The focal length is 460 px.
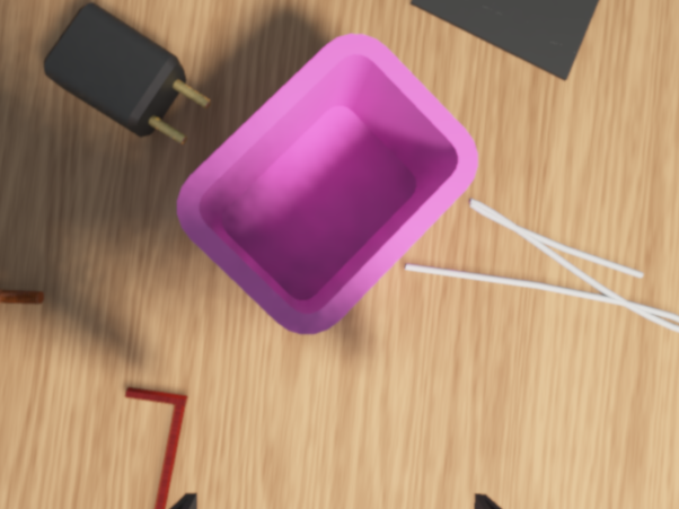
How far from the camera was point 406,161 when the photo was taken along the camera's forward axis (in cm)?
21.4

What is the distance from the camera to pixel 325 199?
21.5 centimetres

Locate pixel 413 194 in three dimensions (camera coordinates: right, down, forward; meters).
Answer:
(0.035, -0.029, 0.218)

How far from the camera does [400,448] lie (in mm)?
220

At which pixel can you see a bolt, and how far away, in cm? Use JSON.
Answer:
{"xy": [7, 296], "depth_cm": 19.5}

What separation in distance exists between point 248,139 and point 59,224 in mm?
109

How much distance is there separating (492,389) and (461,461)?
0.037 m

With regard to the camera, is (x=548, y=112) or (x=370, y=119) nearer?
(x=370, y=119)

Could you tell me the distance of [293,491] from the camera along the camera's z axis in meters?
0.214

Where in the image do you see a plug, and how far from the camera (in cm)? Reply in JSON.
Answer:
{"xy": [118, 72], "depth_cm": 18.4}

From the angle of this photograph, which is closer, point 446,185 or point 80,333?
point 446,185

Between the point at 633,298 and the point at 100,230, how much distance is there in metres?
0.262

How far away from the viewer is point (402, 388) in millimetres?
221

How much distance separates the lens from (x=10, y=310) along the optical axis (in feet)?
0.661

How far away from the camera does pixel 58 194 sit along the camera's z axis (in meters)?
0.204

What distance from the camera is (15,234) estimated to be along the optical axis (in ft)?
0.663

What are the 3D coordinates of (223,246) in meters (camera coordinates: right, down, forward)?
(-0.040, -0.003, 0.156)

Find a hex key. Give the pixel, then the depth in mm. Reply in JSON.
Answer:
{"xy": [172, 439], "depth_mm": 204}

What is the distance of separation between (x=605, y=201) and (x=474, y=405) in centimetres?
12.3

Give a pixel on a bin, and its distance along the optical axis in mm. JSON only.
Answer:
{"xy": [328, 184], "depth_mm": 215}
